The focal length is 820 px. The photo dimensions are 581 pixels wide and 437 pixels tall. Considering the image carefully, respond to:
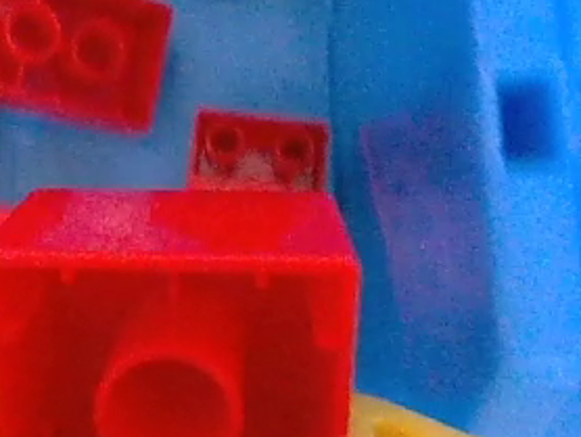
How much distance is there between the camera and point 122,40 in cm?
18.5

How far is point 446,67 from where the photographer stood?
120 millimetres

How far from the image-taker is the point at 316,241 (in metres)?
0.067

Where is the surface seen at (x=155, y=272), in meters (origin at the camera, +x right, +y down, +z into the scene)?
(-0.010, 0.004, 0.063)

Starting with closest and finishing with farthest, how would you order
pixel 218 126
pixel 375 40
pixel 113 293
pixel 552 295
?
pixel 113 293 → pixel 552 295 → pixel 375 40 → pixel 218 126

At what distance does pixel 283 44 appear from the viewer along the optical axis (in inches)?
8.35

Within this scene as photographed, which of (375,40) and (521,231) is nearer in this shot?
(521,231)

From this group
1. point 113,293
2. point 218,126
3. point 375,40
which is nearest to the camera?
point 113,293

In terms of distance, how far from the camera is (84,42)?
0.183 m

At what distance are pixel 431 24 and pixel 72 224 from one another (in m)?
0.077

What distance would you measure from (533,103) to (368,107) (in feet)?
0.221

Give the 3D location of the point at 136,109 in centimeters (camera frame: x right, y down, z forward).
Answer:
(-3.5, -2.5, 18.4)

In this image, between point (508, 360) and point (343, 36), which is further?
point (343, 36)

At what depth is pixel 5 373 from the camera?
63mm

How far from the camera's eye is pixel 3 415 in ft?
0.211

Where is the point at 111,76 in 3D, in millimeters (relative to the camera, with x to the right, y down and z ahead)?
(-41, -33, 184)

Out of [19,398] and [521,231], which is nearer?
[19,398]

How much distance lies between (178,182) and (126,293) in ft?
0.483

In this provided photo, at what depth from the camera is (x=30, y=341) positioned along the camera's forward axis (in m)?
0.063

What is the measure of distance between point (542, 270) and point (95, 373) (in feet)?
0.198

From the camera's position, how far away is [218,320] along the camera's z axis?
6.4 centimetres

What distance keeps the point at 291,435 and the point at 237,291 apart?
0.043 ft

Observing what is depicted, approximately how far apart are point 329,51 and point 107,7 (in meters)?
0.060
